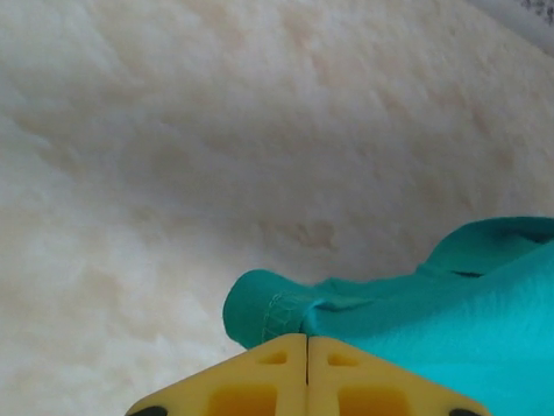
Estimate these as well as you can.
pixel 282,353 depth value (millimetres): 84
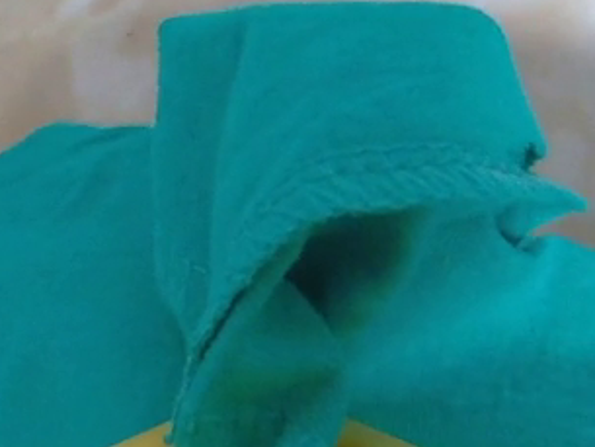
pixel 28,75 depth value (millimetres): 209
